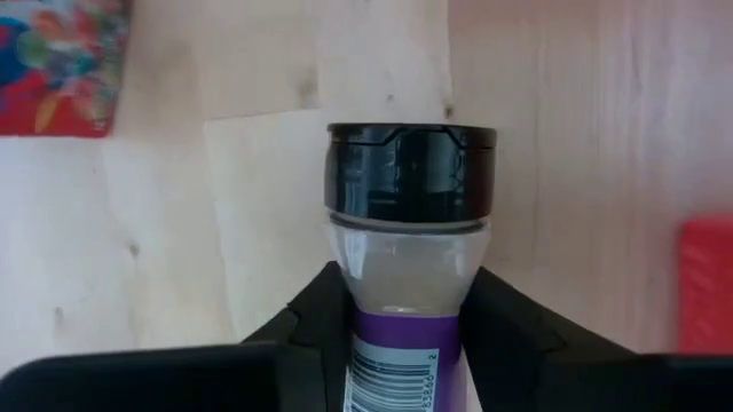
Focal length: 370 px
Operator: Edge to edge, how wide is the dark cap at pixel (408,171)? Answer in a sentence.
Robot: Measured across, the dark cap at pixel (408,171) comes to 2.0cm.
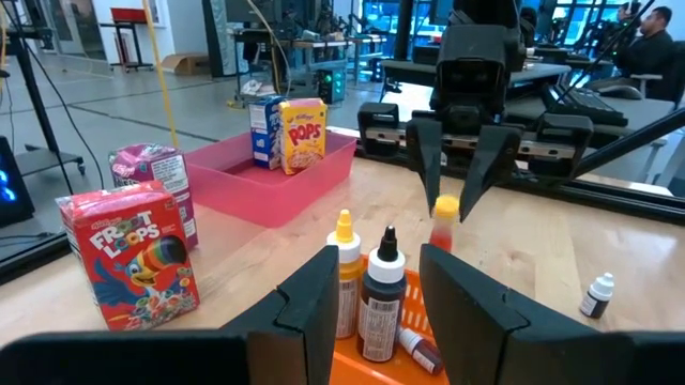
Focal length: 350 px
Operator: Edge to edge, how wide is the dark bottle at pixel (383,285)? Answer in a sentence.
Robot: Measured across, the dark bottle at pixel (383,285) comes to 3.2cm.
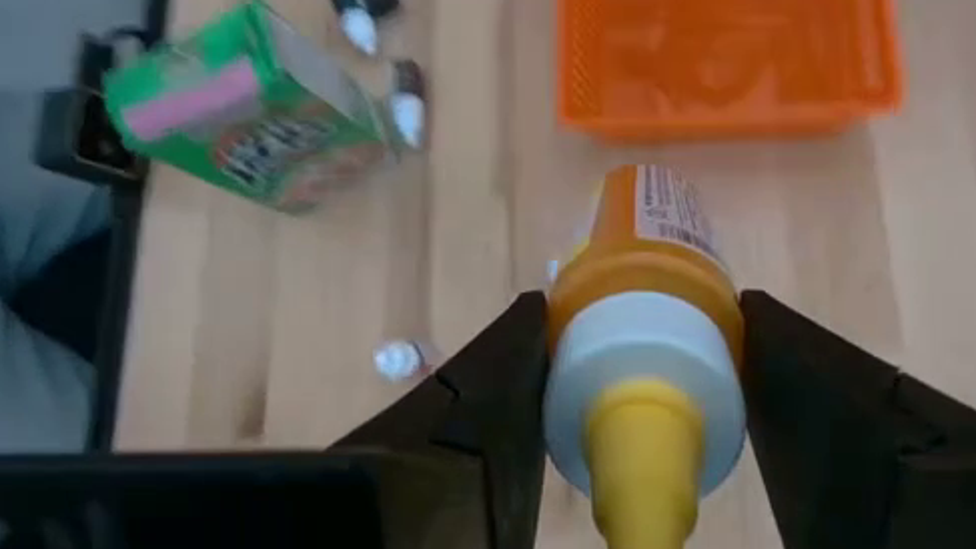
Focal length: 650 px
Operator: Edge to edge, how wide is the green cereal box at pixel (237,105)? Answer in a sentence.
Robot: Measured across, the green cereal box at pixel (237,105) comes to 8.6cm.
